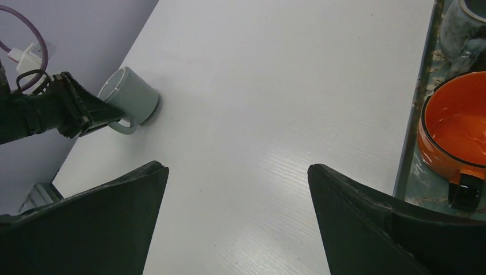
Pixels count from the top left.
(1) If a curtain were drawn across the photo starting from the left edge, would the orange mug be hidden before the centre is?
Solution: no
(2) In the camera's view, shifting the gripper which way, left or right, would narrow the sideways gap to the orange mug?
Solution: right
